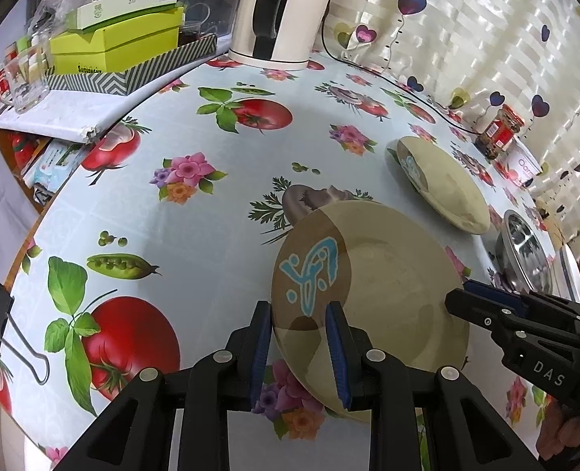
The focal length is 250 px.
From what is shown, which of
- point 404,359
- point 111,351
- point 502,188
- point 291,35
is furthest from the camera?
point 502,188

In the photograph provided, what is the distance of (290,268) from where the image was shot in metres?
0.130

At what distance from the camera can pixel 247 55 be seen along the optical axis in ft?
1.035

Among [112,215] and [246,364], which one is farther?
[112,215]

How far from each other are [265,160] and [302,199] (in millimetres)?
50

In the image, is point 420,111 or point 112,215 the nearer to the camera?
point 112,215

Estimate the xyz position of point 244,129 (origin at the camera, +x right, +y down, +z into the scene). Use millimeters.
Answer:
(-45, -105, 227)

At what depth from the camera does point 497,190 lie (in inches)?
13.13

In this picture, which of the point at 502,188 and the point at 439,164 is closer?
the point at 439,164

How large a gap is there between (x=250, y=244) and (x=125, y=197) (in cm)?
10.6

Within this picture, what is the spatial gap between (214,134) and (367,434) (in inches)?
10.54

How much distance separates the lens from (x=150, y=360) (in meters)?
0.110

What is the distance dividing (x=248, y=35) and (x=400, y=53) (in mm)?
350

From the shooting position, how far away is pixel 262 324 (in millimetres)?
99

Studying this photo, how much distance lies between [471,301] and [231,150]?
0.221 meters

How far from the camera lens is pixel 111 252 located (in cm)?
13.5

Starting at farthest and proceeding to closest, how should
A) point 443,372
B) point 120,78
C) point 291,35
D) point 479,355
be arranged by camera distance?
point 291,35, point 120,78, point 479,355, point 443,372

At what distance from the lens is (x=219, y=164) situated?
19.5cm

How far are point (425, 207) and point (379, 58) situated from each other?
17.54 inches

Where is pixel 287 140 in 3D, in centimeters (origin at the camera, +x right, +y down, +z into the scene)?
(-0.3, -9.4, 23.1)

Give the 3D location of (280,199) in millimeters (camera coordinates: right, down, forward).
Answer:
(-7, -27, 189)

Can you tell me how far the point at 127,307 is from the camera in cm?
12.2

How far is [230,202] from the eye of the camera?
0.581 feet
